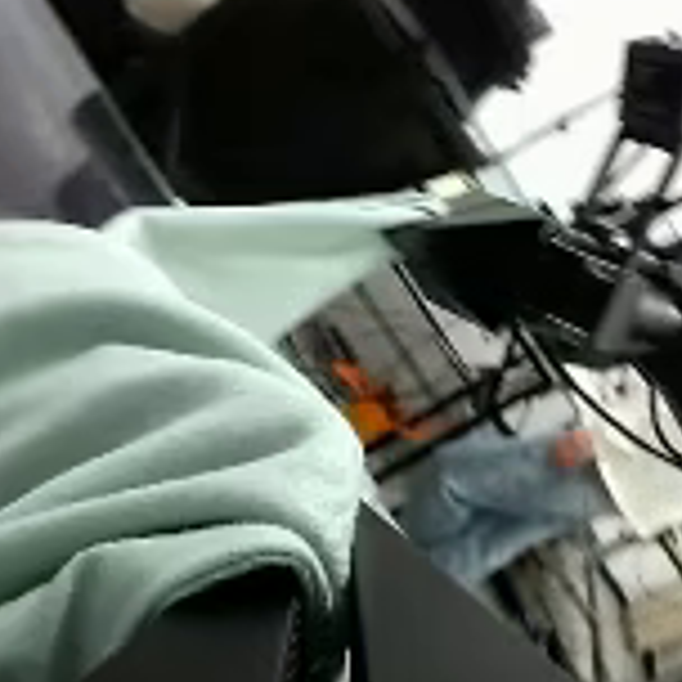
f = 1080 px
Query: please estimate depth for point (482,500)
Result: Relative to the camera, point (482,500) sits at a depth of 8.1 feet.
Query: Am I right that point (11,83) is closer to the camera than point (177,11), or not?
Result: Yes.
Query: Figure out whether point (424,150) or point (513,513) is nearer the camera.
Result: In this photo, of point (513,513) and point (424,150), the one closer to the camera is point (424,150).
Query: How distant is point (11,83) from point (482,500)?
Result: Point (482,500) and point (11,83) are 5.7 feet apart.
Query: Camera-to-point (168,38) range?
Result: The picture puts point (168,38) at a depth of 5.6 feet.
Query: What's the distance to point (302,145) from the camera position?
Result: In camera coordinates, point (302,145) has a depth of 5.7 feet.
